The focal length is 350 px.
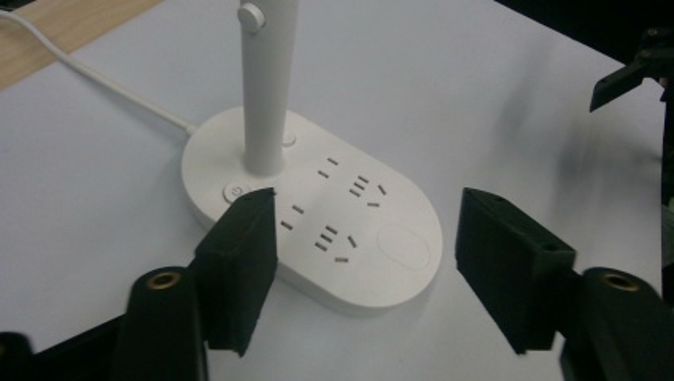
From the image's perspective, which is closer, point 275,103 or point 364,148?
point 275,103

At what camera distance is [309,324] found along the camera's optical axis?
21.2 centimetres

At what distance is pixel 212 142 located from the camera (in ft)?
0.74

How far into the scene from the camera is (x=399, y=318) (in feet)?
0.74

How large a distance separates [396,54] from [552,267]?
0.32 m

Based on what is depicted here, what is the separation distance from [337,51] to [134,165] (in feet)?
0.69

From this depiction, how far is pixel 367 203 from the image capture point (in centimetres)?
22.5

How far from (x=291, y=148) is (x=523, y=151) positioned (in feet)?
0.73

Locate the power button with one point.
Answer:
[236, 192]

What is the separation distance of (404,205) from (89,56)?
0.908ft

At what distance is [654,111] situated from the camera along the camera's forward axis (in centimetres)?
39.3

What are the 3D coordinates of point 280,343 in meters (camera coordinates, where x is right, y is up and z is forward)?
(-0.033, -0.091, 0.203)

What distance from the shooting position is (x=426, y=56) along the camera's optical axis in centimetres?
36.1

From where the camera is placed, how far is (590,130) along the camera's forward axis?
1.170ft

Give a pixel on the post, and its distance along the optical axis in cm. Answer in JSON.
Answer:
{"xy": [266, 88], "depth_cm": 15.8}

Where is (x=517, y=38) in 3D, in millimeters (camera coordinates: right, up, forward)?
(216, 182, 410)

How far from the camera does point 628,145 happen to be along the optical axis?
0.36 metres

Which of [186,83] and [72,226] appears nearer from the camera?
[72,226]
